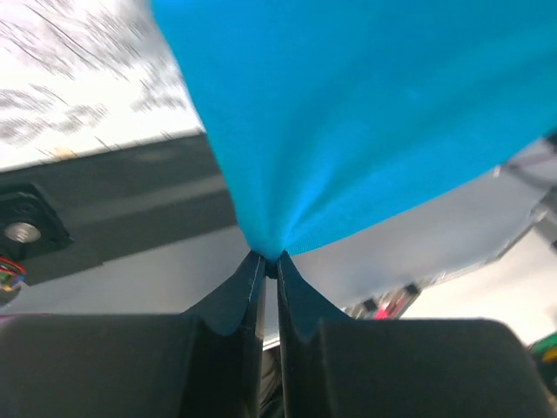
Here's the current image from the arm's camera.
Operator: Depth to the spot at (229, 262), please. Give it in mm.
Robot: approximately 404 mm
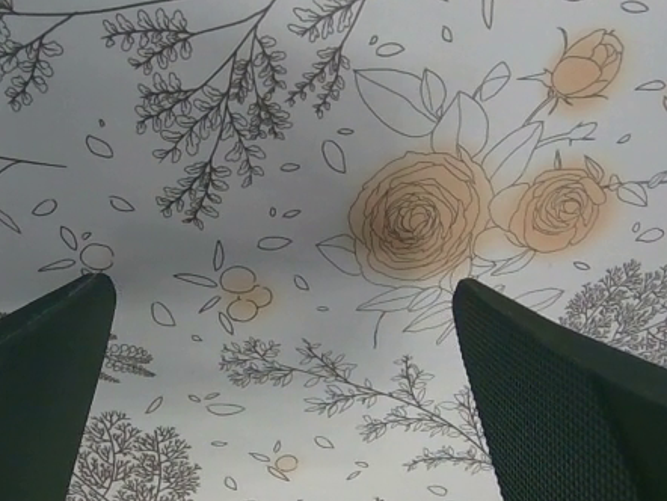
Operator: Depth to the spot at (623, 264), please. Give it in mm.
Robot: approximately 186 mm
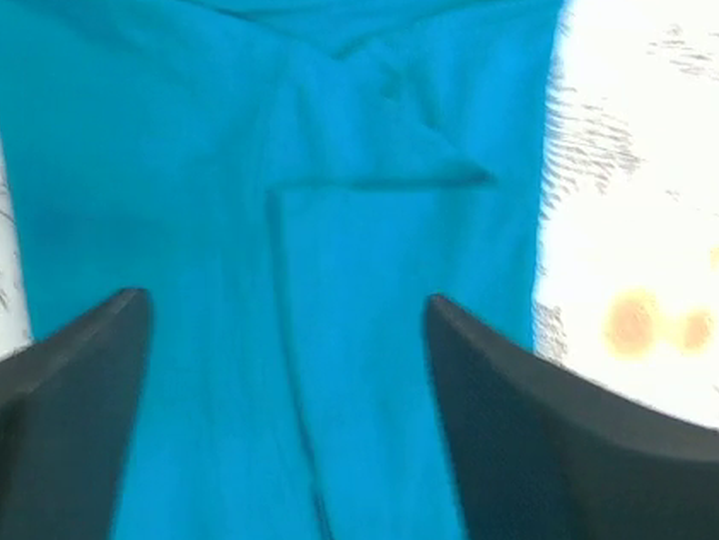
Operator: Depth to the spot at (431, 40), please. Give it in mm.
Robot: approximately 260 mm
